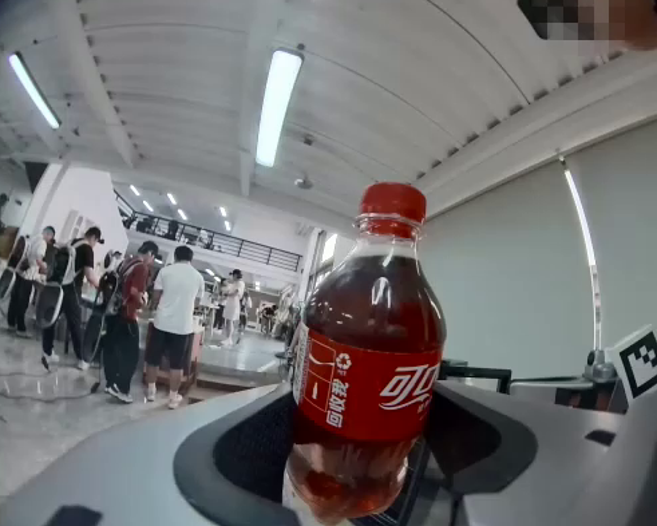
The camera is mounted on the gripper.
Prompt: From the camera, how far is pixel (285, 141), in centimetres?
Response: 201.0 cm

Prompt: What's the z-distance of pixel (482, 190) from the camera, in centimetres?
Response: 152.6 cm

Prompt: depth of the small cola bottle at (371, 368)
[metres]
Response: 0.071 m

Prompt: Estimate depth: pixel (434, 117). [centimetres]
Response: 137.2 cm

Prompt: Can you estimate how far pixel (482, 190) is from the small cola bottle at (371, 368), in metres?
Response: 2.141 m

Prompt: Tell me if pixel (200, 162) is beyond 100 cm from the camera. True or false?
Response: true

